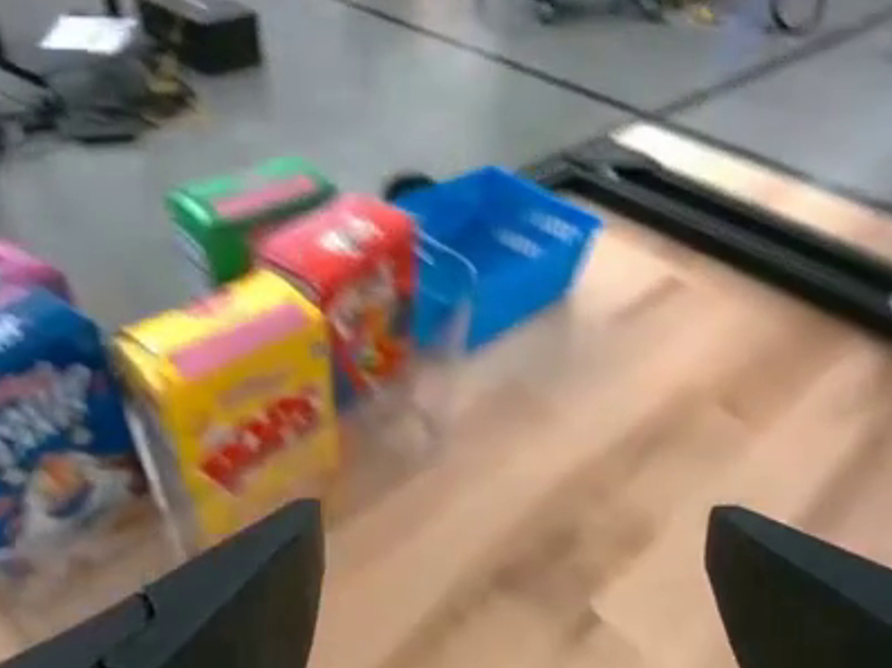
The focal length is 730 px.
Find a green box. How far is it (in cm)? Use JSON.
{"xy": [225, 209], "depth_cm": 34.9}
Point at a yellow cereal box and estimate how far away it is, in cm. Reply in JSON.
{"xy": [225, 362], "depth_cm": 27.0}
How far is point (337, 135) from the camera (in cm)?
269.2
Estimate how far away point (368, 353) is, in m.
0.367
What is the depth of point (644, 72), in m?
3.279
